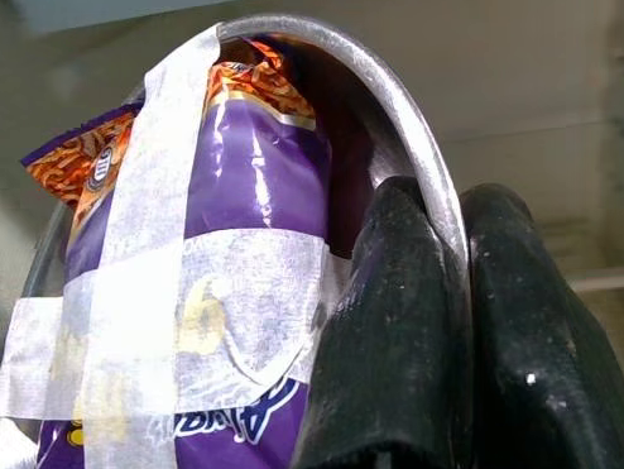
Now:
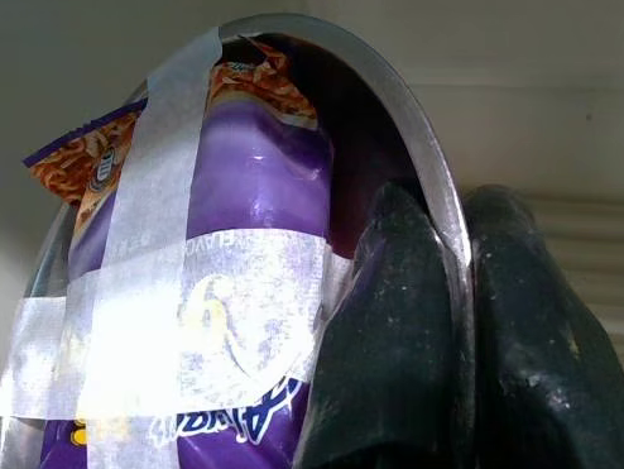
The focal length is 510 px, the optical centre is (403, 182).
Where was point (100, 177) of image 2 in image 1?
moved
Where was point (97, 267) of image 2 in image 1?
moved
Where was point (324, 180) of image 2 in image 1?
moved
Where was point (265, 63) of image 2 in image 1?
moved
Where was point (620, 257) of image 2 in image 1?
hidden
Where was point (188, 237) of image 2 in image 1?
moved
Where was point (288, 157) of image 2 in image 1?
moved
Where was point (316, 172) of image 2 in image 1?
moved
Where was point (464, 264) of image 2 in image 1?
moved
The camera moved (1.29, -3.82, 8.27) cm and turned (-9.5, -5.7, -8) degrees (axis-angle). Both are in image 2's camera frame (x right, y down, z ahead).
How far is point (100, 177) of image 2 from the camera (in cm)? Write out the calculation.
Match in image 1: it moved, so can't triangulate
Estimated depth ≈ 13.9 cm
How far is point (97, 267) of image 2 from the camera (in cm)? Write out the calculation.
Match in image 1: it moved, so can't triangulate
Estimated depth ≈ 12.3 cm
